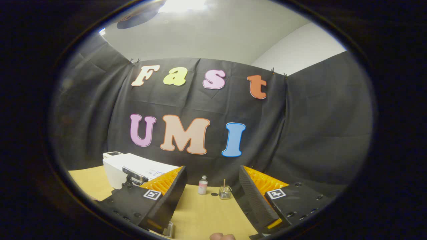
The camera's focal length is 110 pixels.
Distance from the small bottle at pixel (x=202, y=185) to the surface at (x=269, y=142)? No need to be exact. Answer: Roughly 65 cm.
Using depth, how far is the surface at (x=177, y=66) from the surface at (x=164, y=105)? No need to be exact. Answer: Roughly 50 cm.
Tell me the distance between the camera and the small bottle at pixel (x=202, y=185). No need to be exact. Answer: Roughly 63 cm.
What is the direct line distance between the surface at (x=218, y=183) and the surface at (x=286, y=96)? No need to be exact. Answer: Roughly 107 cm.
